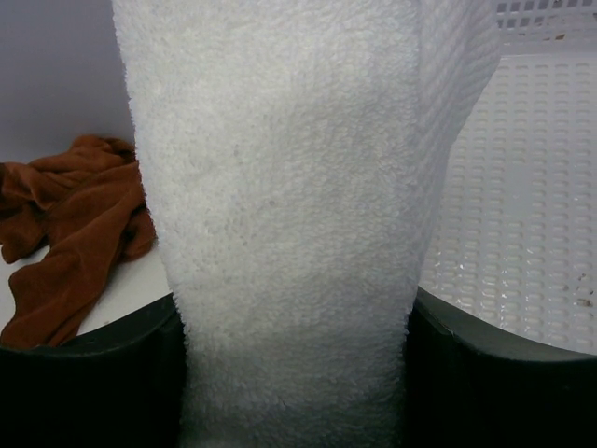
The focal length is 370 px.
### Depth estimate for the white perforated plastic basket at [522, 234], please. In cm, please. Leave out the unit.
29.8

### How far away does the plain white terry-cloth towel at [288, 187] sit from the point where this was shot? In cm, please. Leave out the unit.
7.8

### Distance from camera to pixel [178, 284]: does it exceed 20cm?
No.

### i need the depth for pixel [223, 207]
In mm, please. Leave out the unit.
79

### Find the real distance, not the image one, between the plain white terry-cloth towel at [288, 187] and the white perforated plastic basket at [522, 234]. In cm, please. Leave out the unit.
28.6

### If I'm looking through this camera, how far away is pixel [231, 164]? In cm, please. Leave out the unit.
7.7

